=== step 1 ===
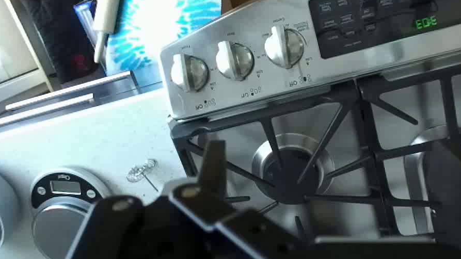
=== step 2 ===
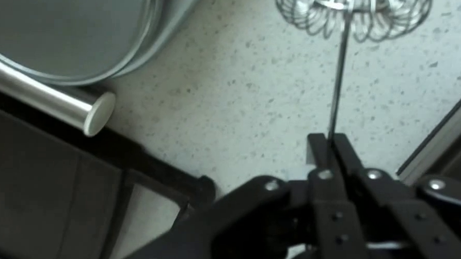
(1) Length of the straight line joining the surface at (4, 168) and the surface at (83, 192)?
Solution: 0.068 meters or so.
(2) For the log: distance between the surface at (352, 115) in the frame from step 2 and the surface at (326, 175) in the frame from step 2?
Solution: 0.120 meters
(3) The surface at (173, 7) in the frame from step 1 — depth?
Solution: Maybe 1.087 meters.
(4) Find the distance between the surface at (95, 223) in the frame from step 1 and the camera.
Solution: Close to 0.104 meters.
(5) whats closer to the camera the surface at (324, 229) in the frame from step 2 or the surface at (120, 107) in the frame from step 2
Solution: It's the surface at (324, 229) in the frame from step 2.
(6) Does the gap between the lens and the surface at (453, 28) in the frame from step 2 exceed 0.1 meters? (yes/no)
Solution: Yes
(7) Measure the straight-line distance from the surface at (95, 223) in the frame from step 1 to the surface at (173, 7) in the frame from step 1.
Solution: Straight line: 1.059 meters.
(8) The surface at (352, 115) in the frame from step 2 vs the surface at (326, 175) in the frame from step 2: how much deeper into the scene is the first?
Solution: Estimated 0.109 meters.
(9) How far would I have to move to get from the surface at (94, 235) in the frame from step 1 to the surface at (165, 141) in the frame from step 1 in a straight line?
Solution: Best guess: 0.522 meters.
